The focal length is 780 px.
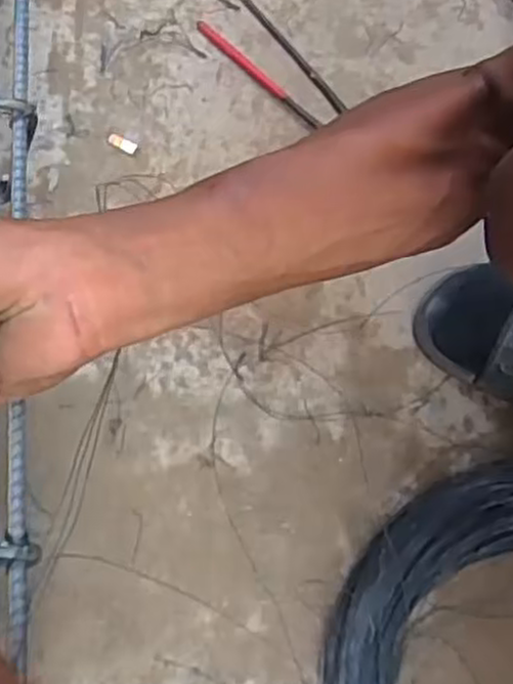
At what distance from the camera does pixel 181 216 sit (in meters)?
0.33

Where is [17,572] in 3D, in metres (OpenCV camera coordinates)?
(-0.108, 0.103, 0.359)

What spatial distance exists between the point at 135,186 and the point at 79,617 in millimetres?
350

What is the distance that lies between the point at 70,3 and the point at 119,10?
0.159ft

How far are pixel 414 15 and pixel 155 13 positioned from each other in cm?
24.6

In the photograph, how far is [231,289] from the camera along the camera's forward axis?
342mm

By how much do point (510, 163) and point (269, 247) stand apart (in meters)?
0.11

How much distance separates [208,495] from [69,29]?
0.44 metres

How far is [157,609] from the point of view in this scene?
0.60 m

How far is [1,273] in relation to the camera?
29.9 centimetres

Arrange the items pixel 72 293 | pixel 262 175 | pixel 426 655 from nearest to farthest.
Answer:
pixel 72 293 < pixel 262 175 < pixel 426 655

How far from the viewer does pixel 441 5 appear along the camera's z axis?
0.72 m

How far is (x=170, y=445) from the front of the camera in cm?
62.9

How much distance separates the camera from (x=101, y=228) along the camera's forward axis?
1.032 ft

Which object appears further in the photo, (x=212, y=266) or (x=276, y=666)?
(x=276, y=666)

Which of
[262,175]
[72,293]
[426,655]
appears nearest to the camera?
[72,293]

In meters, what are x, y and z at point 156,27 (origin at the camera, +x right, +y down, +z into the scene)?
(-0.093, -0.293, 0.693)

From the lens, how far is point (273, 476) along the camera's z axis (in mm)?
626

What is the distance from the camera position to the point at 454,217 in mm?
392

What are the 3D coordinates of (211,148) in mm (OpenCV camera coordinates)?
(-41, -174, 683)

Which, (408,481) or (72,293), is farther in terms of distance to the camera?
(408,481)

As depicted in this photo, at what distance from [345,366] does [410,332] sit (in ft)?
0.20
